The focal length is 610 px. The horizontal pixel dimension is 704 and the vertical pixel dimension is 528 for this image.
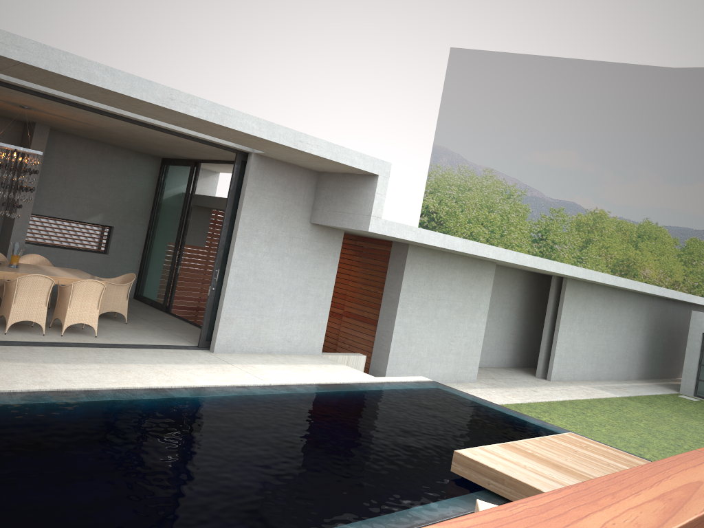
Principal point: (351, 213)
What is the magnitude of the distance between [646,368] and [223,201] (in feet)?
56.7

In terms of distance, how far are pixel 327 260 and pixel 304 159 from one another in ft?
7.88

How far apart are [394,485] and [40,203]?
9.80 metres

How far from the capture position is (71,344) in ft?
27.3

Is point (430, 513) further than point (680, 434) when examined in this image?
No

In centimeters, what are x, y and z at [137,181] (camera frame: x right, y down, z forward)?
(-477, -69, 1353)

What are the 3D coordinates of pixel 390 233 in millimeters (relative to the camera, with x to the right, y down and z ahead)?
(629, 336, 10022)

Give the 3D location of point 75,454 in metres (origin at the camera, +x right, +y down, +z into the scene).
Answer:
(-2.23, 1.95, 4.90)

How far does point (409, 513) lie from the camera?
498cm

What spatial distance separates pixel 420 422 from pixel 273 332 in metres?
3.48

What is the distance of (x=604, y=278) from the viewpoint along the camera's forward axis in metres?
15.6

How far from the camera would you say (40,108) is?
30.8 ft

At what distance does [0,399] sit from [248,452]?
2457 millimetres

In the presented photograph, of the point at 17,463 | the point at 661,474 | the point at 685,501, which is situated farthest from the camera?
the point at 17,463

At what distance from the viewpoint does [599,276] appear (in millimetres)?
15451

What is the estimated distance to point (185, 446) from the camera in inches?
217

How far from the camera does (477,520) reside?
743 mm

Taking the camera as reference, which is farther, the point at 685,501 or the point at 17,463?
the point at 17,463

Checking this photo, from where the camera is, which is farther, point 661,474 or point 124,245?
point 124,245

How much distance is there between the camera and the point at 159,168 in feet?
45.5

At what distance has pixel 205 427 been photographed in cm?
611

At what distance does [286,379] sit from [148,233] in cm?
643

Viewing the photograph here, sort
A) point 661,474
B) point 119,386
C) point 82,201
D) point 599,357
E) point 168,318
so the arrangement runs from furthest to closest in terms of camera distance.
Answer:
1. point 599,357
2. point 82,201
3. point 168,318
4. point 119,386
5. point 661,474
